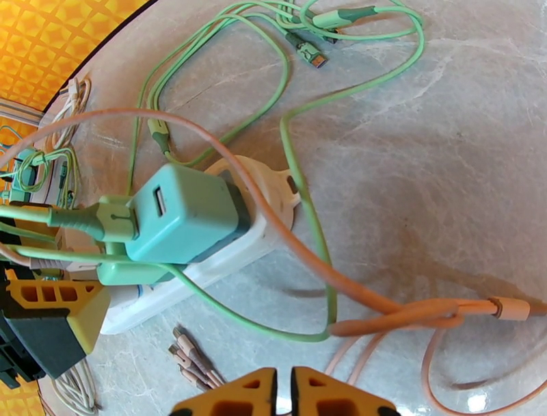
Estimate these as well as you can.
Q: Once the image is turned upside down by a half-turn rotation, is the strip at x=271, y=187 on the left or right of the teal charger at x=184, y=215?
A: left
Q: If the strip at x=271, y=187 tows the teal charger at x=184, y=215 behind it, which way is the pair heading in the image, left or right?
A: right
